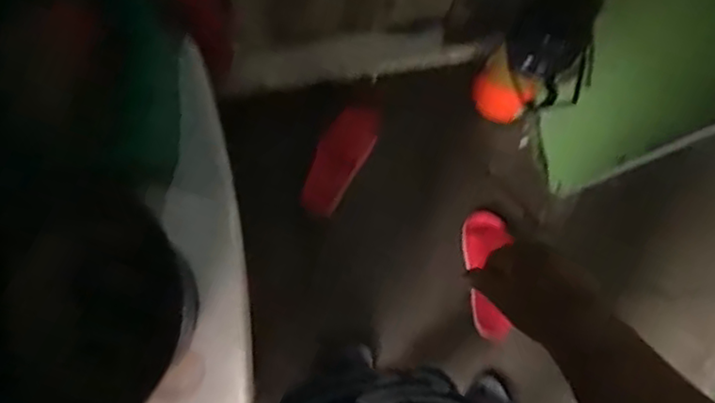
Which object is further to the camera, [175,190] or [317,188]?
[317,188]

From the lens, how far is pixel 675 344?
1.446 m

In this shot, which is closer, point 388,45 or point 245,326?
point 245,326

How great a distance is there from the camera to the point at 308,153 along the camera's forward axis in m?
1.477

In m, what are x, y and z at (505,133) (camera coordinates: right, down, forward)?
(0.313, -0.146, 1.428)

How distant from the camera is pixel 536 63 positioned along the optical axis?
1.161 m

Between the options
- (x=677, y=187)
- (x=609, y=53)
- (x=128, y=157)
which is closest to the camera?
(x=128, y=157)

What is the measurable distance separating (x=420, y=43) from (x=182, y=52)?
24.74 inches

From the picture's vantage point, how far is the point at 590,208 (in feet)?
5.277

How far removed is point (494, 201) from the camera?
142.4 cm

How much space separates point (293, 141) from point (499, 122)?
44.6 cm

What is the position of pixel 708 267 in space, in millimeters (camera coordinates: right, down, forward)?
(762, 142, 1493)

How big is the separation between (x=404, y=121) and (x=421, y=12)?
0.246 meters

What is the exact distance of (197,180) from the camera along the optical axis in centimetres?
103.1

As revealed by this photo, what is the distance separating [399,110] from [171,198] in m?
0.602

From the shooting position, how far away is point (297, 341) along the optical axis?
143.8cm

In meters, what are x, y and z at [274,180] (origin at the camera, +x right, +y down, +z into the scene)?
(-0.185, -0.048, 1.481)

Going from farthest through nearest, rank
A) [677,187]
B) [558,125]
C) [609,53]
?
[677,187], [558,125], [609,53]

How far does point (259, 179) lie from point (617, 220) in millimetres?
843

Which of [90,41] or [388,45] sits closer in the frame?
[90,41]

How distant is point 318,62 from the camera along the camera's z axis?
1.456 metres

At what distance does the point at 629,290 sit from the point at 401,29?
778 millimetres

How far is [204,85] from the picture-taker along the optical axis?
0.994 metres
